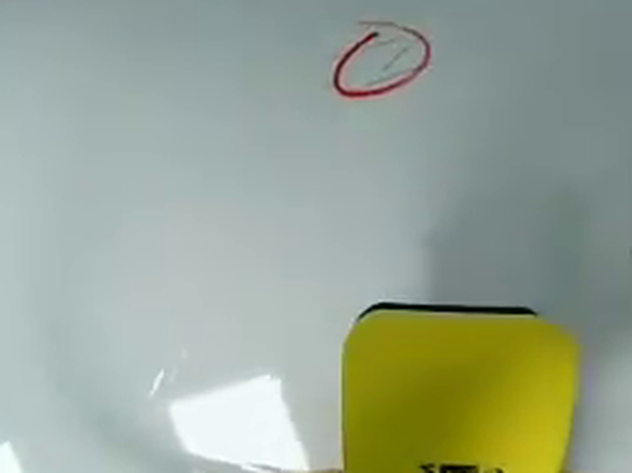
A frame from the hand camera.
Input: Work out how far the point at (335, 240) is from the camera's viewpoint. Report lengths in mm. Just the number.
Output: 169
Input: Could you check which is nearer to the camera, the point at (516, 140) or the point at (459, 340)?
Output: point at (459, 340)
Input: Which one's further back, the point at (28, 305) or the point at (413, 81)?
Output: point at (28, 305)
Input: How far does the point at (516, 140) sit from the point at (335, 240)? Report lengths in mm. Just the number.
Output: 68
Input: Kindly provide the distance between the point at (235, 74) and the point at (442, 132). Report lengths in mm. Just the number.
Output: 76
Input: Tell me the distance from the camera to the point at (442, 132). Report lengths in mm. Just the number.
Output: 161
